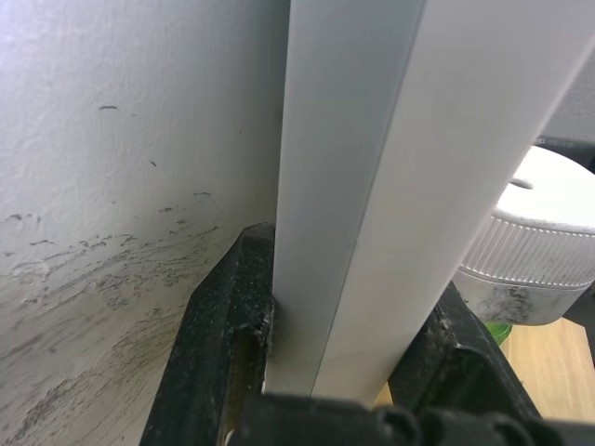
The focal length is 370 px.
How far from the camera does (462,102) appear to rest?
45mm

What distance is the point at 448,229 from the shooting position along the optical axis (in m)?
0.051

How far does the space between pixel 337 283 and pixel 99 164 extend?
0.172ft

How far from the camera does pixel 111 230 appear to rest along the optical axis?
0.082 metres

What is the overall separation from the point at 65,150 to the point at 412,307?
66 millimetres

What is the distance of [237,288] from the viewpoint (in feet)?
0.207

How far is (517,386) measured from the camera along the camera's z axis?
0.055 meters

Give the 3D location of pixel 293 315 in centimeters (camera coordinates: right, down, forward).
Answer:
(0.0, 1.6, 6.3)

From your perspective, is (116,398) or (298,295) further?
(116,398)

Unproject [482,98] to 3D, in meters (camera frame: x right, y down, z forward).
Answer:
(0.023, -0.015, 0.045)

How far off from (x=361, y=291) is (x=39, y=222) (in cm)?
6.1

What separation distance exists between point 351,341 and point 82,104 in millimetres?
63

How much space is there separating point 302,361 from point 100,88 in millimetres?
62

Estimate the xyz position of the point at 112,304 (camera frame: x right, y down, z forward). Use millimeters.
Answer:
(-47, 21, 94)

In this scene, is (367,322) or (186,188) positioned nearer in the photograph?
(367,322)

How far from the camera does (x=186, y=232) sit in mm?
101

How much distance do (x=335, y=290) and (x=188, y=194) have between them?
0.054 m

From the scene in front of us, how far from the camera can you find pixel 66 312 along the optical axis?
0.083 metres

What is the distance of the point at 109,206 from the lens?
79mm

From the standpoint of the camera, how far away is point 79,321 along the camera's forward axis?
0.088 meters
